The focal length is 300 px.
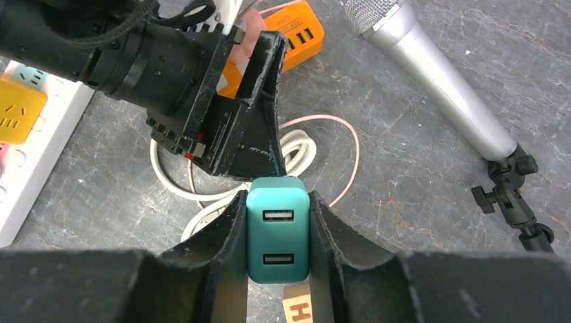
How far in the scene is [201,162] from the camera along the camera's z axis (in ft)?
0.653

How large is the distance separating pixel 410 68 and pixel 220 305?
0.876 ft

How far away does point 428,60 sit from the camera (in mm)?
262

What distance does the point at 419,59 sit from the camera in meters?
0.262

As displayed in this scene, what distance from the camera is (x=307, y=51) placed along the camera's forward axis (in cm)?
29.8

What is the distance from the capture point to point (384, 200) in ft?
1.063

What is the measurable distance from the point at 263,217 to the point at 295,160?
18.0 cm

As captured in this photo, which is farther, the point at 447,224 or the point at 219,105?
the point at 447,224

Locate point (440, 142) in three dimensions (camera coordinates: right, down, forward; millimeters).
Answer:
(168, -20, 324)

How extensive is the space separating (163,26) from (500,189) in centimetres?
30.7

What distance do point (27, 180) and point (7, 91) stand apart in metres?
0.095

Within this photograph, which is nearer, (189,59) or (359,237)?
(359,237)

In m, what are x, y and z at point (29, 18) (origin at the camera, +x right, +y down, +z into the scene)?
(-0.116, -0.065, 0.134)

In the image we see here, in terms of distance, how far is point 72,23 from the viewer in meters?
0.140

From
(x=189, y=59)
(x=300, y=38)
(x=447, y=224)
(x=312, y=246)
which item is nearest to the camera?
(x=312, y=246)

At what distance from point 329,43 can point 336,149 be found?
118mm

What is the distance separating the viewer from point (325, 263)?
0.080 m

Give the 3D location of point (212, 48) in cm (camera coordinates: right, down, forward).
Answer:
(-4.6, -7.1, 18.6)

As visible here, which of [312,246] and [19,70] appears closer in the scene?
[312,246]

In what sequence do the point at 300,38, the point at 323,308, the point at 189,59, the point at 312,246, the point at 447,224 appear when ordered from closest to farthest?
the point at 323,308 < the point at 312,246 < the point at 189,59 < the point at 300,38 < the point at 447,224

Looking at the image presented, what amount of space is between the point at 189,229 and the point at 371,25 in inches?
10.19

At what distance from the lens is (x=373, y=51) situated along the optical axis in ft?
1.080

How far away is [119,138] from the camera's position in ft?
1.093
